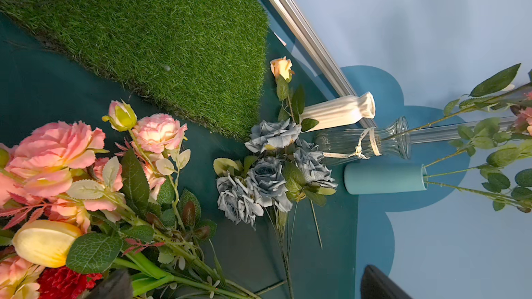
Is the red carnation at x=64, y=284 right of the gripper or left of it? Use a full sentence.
To bring the tool in line with the red carnation at x=64, y=284, nudge it left.
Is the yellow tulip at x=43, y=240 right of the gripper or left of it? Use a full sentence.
To bring the tool in line with the yellow tulip at x=43, y=240, nudge it left.
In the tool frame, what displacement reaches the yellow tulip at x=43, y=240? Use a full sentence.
In the gripper's frame, the offset from the fingertips to the yellow tulip at x=43, y=240 is 6.2 inches to the left, 2.3 inches down and 2.5 inches forward.
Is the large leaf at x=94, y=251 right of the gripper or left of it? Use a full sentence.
To bring the tool in line with the large leaf at x=94, y=251, nudge it left.
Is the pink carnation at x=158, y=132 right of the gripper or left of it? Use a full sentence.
To bring the tool in line with the pink carnation at x=158, y=132, nudge it left.
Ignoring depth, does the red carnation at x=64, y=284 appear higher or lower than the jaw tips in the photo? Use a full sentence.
The red carnation at x=64, y=284 is lower in the photo.
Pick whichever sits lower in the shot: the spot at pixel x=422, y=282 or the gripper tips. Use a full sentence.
The spot at pixel x=422, y=282 is lower in the shot.
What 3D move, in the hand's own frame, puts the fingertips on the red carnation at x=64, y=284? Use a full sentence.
In the end effector's own frame, reaching the red carnation at x=64, y=284 takes a move of 6.2 inches to the left, 4.2 inches down and 2.4 inches forward.
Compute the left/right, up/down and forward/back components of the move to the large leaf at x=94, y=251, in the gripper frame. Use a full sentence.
Measured from the fingertips in gripper coordinates, the large leaf at x=94, y=251 lies 5.1 inches to the left, 3.1 inches down and 2.8 inches forward.
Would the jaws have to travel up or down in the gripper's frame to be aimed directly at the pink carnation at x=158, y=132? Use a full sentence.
For pointing at the pink carnation at x=158, y=132, the required vertical shift in the gripper's frame is down.
